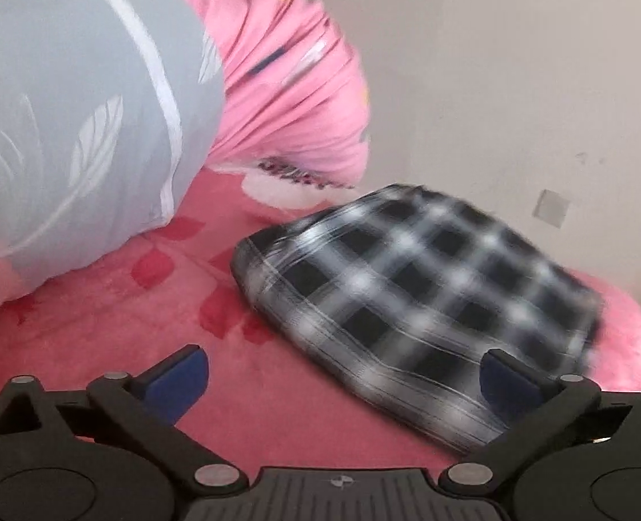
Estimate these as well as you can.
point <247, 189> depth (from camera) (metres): 0.48
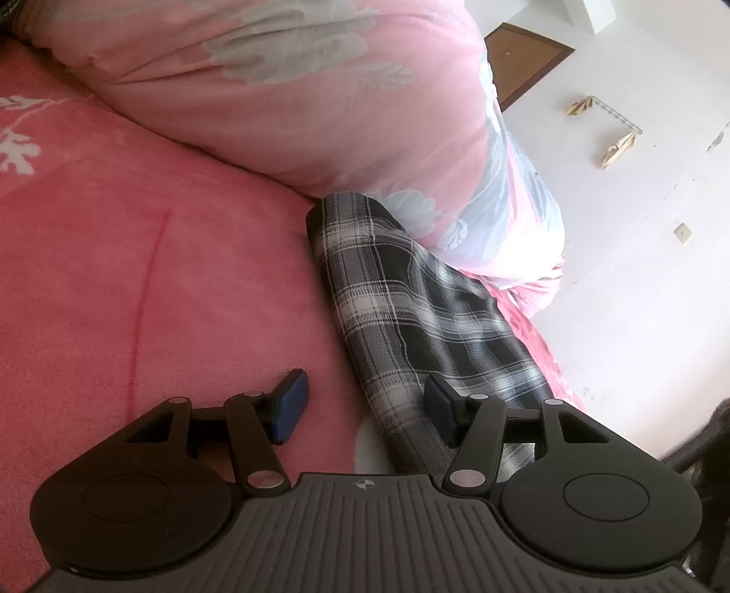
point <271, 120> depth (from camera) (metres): 0.20
